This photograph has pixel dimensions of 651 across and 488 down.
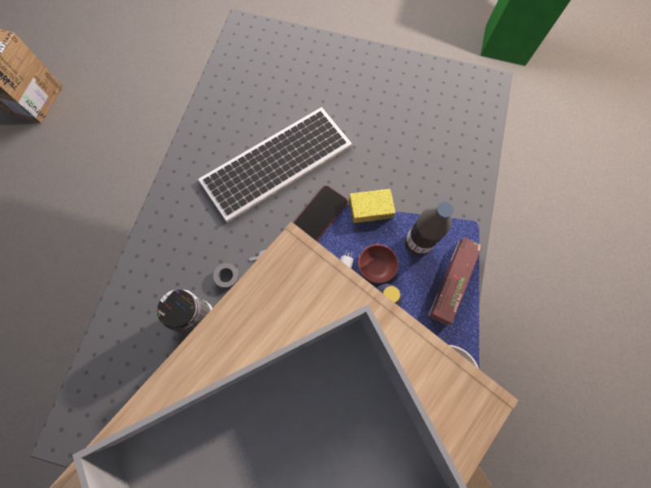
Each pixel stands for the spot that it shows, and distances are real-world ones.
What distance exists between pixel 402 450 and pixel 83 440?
2.306 ft

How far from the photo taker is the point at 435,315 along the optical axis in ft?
2.660

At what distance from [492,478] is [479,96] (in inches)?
54.66

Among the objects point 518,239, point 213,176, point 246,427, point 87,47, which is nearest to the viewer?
point 246,427

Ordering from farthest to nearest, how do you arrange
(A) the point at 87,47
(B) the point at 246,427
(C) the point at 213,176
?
(A) the point at 87,47
(C) the point at 213,176
(B) the point at 246,427

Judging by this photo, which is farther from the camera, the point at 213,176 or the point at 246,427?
the point at 213,176

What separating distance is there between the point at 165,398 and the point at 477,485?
0.595m

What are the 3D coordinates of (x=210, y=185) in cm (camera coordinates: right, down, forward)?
(-26.9, -13.6, 90.9)

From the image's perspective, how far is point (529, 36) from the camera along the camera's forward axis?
193.0 cm

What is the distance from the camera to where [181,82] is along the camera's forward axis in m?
2.015

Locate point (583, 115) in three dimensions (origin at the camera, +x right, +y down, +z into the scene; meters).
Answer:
(1.334, -0.662, 2.009)

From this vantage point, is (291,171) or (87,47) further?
(87,47)

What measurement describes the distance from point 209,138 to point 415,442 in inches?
33.17

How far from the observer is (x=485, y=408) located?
36.4 cm

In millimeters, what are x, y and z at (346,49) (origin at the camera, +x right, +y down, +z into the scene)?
(57, -532, 1063)

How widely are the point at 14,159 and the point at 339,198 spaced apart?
1.812 m

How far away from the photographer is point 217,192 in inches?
35.62

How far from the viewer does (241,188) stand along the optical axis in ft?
2.983

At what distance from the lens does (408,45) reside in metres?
2.123

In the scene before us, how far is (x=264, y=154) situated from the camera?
93.8cm

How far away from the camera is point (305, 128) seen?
3.158ft

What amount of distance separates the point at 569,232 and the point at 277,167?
1.531m
